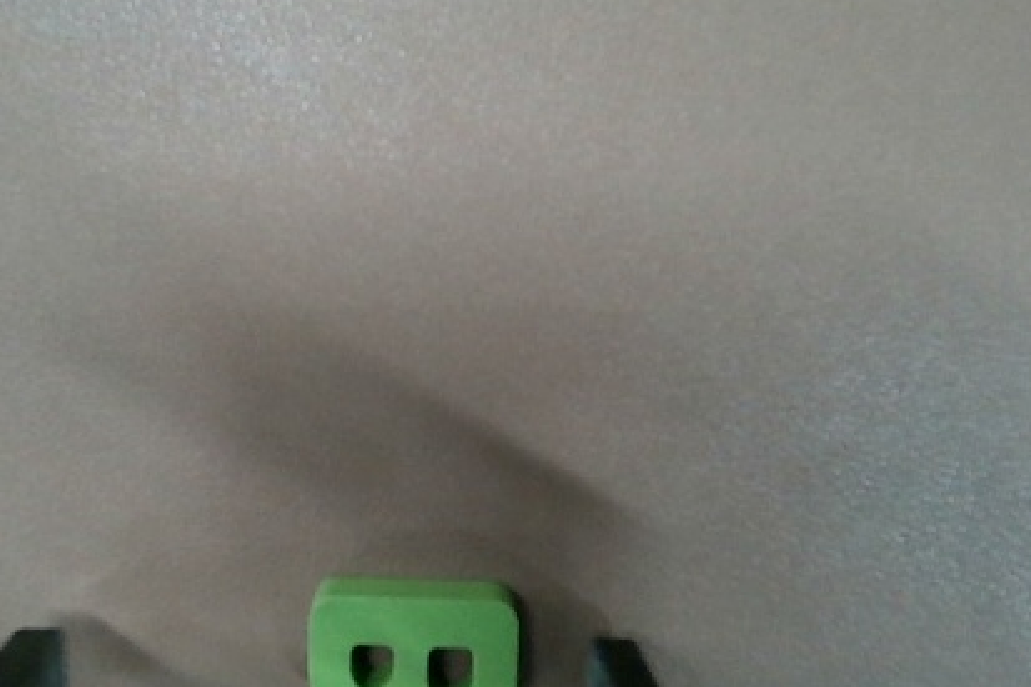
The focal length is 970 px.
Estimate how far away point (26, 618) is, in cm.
15.5
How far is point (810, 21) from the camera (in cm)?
13.5
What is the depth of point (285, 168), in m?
0.142
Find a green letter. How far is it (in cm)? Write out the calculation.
Pixel: (418, 663)
Endpoints: (309, 662), (521, 669)
Span in pixels = √((521 - 309)² + (669 - 662)²) = 212 px
True span ≈ 3.2 cm
Depth = focal length × true span / span in pixels = 970 × 3.2 / 212 = 14.6 cm
